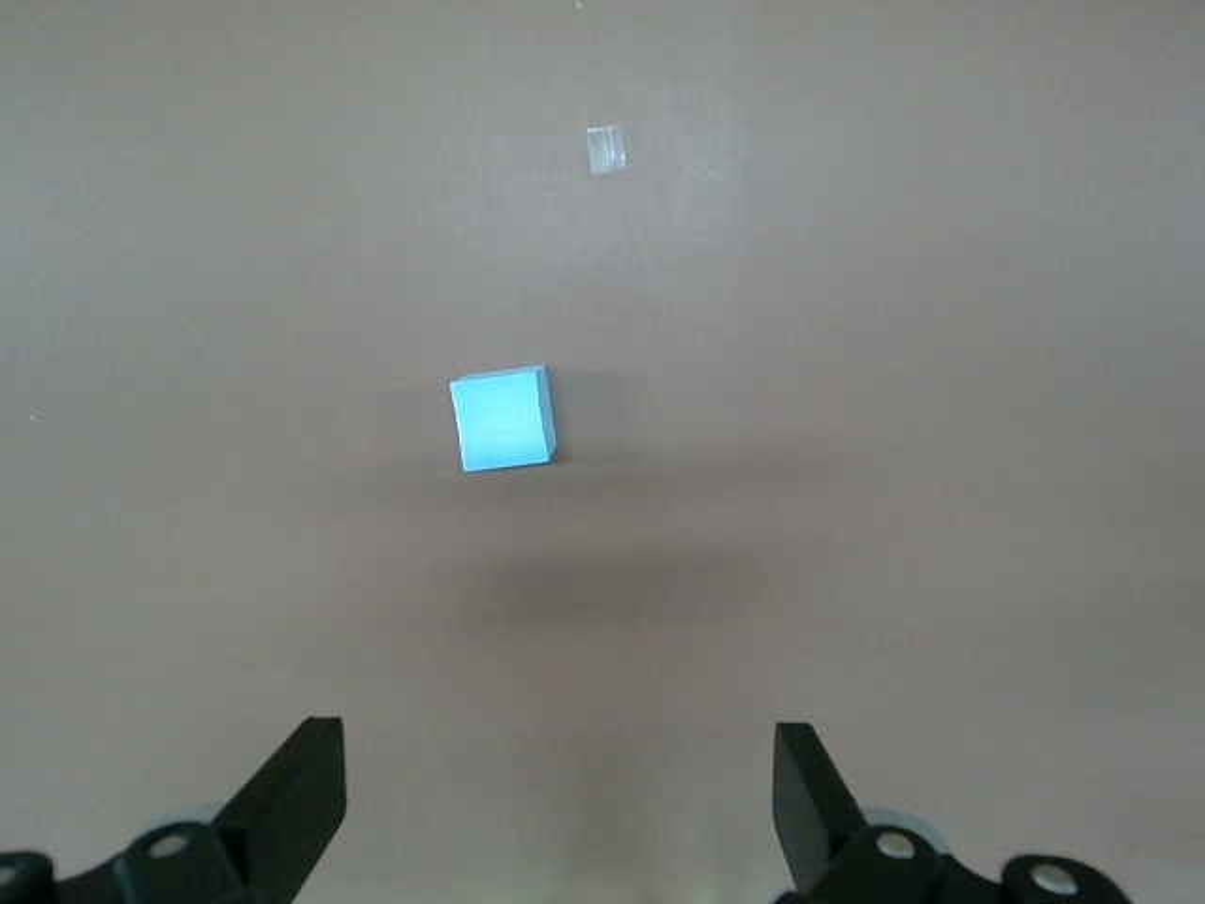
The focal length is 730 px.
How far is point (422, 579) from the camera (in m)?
0.570
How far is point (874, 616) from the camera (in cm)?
57.1
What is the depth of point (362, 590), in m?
0.572
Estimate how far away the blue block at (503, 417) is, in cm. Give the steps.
Real span ≈ 6.4 cm
Edges: (497, 371), (510, 466)
Span in pixels = √((510 − 497)² + (466 − 371)²) = 96 px
Distance from the camera = focal length × real span / span in pixels = 730 × 6.4 / 96 = 48.7 cm
